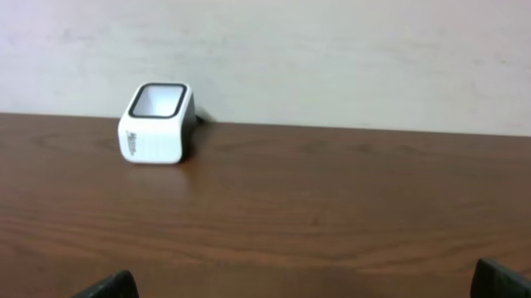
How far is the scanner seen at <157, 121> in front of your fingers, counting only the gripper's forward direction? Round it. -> 14 in forward.
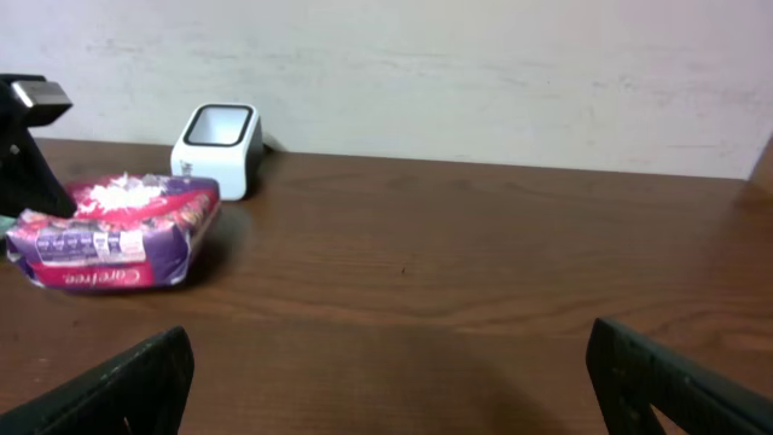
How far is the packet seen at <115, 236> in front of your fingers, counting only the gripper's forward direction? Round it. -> 7 in forward.
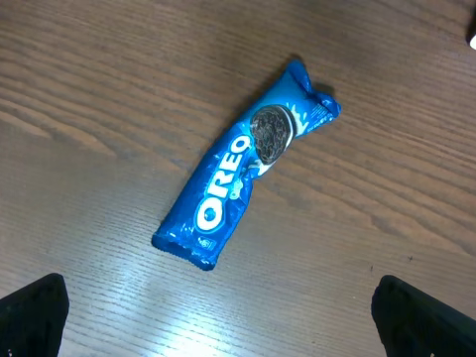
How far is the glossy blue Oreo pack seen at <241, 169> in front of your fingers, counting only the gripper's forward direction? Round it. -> 7 in forward.
